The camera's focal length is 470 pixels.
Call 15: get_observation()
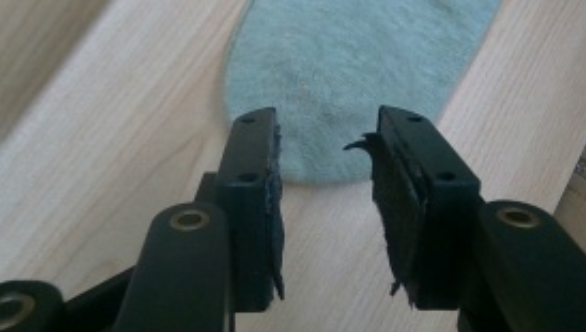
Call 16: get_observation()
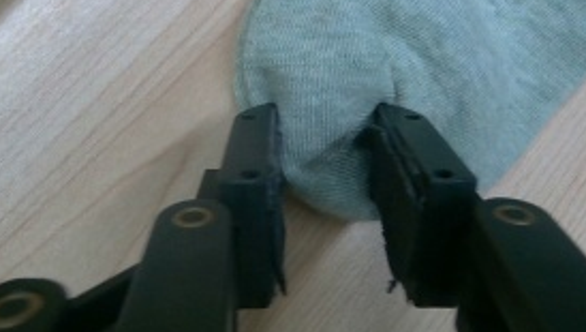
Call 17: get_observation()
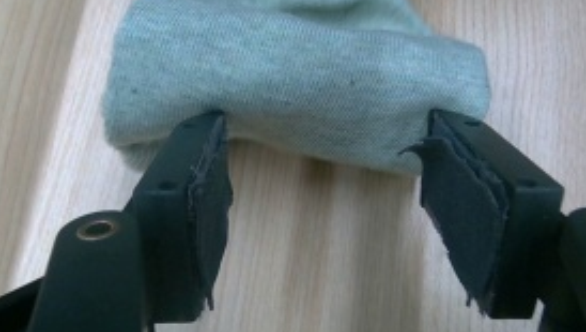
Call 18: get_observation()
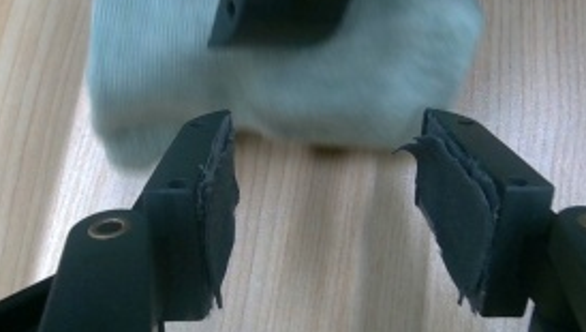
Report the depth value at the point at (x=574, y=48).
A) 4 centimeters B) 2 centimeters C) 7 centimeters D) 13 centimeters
D
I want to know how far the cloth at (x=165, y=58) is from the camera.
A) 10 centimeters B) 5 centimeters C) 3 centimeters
A
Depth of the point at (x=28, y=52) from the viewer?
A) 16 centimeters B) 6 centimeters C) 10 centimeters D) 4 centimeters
A
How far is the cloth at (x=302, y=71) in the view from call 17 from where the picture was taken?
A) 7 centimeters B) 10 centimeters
B
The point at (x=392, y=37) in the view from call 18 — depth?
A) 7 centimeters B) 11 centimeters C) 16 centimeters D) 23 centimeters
B
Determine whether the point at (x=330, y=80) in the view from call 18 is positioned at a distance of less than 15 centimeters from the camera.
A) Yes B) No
A
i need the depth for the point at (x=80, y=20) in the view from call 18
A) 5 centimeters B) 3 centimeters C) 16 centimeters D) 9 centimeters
C
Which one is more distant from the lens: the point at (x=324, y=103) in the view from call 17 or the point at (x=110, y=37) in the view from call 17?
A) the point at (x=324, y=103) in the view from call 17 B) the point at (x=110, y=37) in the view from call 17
B
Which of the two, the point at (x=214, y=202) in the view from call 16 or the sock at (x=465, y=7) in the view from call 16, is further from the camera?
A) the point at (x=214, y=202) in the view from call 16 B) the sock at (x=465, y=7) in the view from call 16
B
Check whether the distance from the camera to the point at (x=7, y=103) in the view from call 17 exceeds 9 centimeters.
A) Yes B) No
A
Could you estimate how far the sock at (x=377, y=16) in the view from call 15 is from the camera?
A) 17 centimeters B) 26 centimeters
A
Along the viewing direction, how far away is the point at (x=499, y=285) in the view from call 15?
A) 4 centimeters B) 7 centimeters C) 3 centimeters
B
